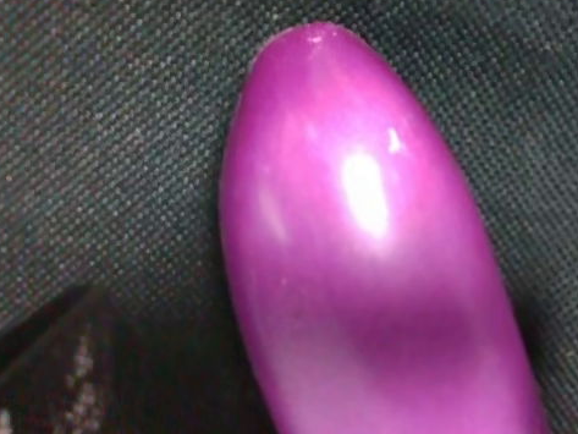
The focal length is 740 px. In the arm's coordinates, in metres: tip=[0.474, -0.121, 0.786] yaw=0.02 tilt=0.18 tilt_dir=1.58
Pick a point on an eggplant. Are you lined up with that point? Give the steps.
Eggplant: pixel (365, 263)
Spot straight below the gripper: (393, 323)
Offset right in the image ≈ -0.004 m
Offset up in the image ≈ 0.010 m
Image right, in the arm's axes = (cos(yaw), sin(yaw)) = (cos(0.02), sin(0.02)) = (1.000, 0.020)
Image up, in the arm's axes = (-sin(yaw), cos(yaw)) = (-0.020, 1.000)
Move = offset right × image right + offset up × image up = -0.004 × (1.000, 0.020) + 0.010 × (-0.020, 1.000) = (-0.004, 0.010) m
Goal = tip + move = (0.474, -0.121) + (-0.004, 0.010) = (0.470, -0.111) m
Distance to move = √((-0.004)² + 0.010²) = 0.011 m
Lined up (within 0.02 m)? 0.011 < 0.02, so yes
